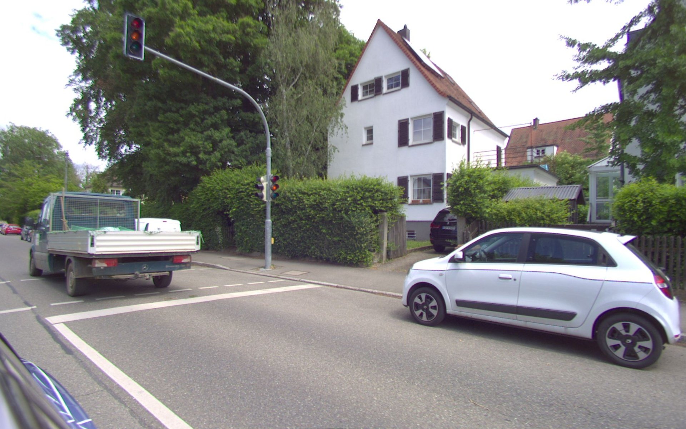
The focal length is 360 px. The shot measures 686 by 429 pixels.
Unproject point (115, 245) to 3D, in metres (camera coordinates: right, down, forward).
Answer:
(-3.48, 0.48, 5.58)

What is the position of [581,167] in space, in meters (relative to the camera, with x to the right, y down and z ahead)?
(19.50, -3.59, 28.56)

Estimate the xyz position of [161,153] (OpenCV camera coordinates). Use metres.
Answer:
(-8.51, -2.80, 17.24)

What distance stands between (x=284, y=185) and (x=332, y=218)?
2937mm

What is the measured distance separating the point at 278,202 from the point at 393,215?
4.52 metres

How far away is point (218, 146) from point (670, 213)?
55.8 feet

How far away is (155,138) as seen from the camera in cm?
1824

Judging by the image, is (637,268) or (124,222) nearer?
(637,268)

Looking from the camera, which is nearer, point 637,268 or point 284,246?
point 637,268

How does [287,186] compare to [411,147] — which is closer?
[287,186]

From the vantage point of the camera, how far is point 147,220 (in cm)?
930

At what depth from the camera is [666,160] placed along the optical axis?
32.3 feet

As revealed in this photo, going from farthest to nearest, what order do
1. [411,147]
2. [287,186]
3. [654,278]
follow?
1. [411,147]
2. [287,186]
3. [654,278]

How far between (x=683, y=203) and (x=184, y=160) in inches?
683

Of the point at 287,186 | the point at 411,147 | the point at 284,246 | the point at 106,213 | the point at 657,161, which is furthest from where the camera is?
the point at 411,147

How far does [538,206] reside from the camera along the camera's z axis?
9181 millimetres

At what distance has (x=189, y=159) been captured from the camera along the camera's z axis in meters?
17.1

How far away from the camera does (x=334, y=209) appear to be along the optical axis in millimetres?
12111

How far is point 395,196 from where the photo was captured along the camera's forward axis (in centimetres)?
1261

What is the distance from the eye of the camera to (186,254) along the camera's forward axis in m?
6.44

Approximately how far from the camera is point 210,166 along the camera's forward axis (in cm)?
1763

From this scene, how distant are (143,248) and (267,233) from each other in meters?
8.62

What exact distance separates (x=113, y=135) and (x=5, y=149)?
73.8m
